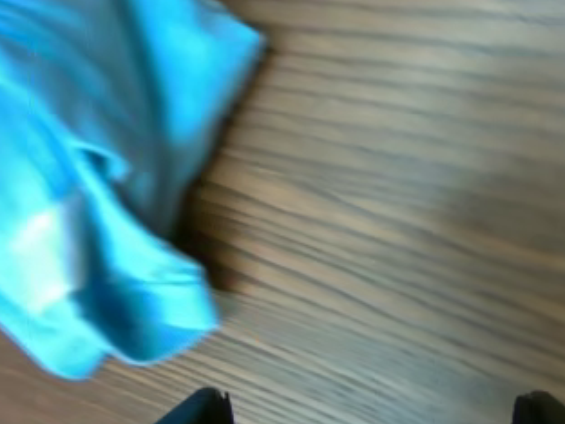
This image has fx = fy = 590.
what is distance of the surface at (328, 140) to the camera
Report lengths in cm. 22.2 cm
What's the z-distance of the surface at (296, 100) from the camera (cm)? 22.4 cm
How much distance separates the camera from the surface at (180, 216) (cm)? 25.1 cm
Is the surface at (410, 274) nearer than 30 cm to the camera or not? True or false? true
For the log: distance between the surface at (493, 73) and the surface at (328, 140) (cm)? 6.5 cm
What depth does the camera see the surface at (296, 98) at (cm)? 22.4 cm
How far off is the surface at (493, 73) from whoever took this picture (cm)? 19.5 cm
Please report the distance between the lens and the surface at (455, 200). Report lengths in cm. 20.8 cm
